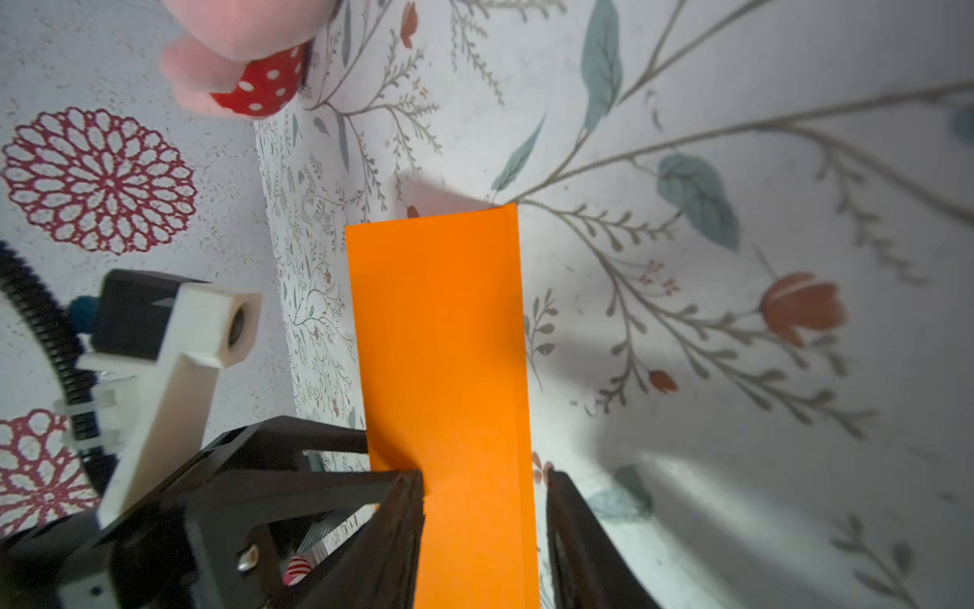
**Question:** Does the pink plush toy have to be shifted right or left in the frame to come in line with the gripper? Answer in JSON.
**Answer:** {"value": "right"}

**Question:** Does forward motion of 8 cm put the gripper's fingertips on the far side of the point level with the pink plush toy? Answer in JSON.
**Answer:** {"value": false}

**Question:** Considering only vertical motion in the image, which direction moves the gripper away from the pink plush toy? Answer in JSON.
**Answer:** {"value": "down"}

